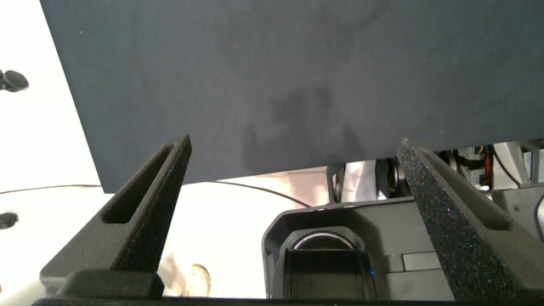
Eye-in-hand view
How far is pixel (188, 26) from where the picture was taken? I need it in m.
0.281

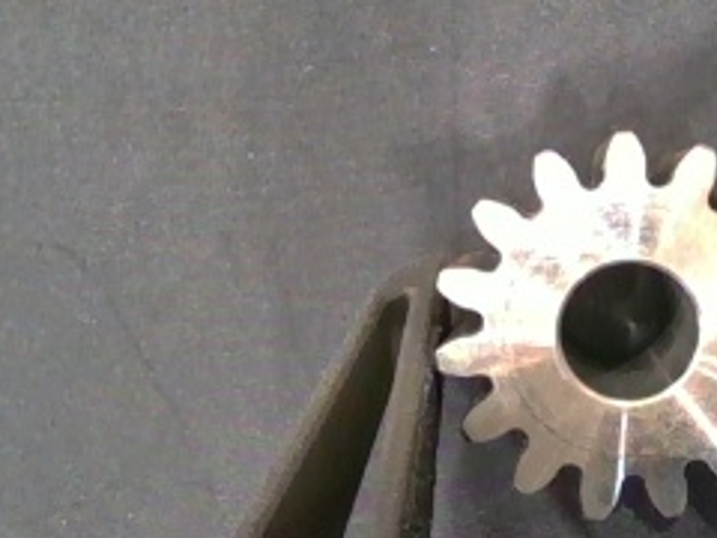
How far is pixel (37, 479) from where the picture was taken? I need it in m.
0.149

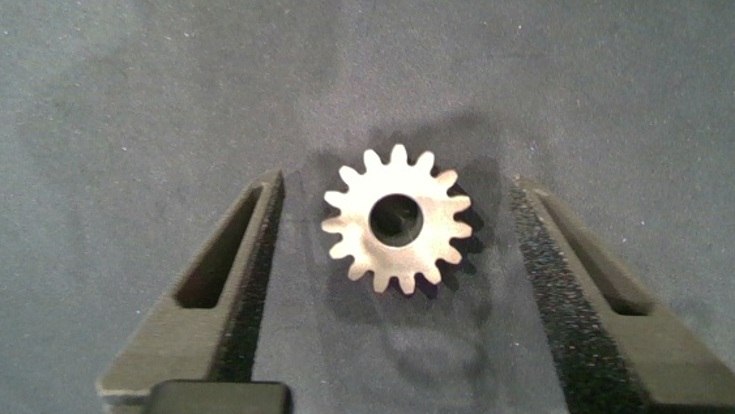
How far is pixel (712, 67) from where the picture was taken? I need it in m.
0.135

